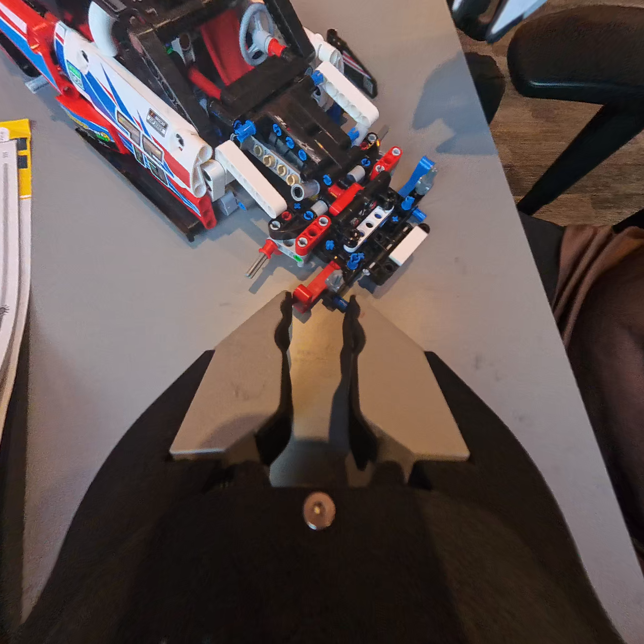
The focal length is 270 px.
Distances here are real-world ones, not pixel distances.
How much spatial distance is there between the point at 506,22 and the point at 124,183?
22.2cm

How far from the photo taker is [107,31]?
0.113 m

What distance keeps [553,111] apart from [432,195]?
166.1cm

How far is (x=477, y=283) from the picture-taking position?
17.0 centimetres

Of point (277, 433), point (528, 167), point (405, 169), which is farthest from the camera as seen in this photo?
point (528, 167)

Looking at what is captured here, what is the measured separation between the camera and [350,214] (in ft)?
0.449

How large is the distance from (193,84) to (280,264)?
0.095m

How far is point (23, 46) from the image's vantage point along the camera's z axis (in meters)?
0.135

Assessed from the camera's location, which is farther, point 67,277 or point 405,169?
point 405,169

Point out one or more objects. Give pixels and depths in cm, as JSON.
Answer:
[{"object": "grey desk", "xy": [122, 313], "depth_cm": 14.2}, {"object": "dark chair", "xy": [575, 69], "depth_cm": 22.7}, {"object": "lego car", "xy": [146, 115], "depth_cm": 12.0}]

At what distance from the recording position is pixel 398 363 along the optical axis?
3.50 inches

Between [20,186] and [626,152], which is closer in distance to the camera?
[20,186]

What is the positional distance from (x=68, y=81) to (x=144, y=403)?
0.560 feet

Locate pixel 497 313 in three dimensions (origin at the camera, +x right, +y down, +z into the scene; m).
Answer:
(0.108, -0.005, 0.167)

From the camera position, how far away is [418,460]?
0.204 feet

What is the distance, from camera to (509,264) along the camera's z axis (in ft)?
0.578

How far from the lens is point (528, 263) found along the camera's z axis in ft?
0.585

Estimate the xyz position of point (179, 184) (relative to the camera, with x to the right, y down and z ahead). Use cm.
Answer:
(-7.1, -6.9, 13.4)
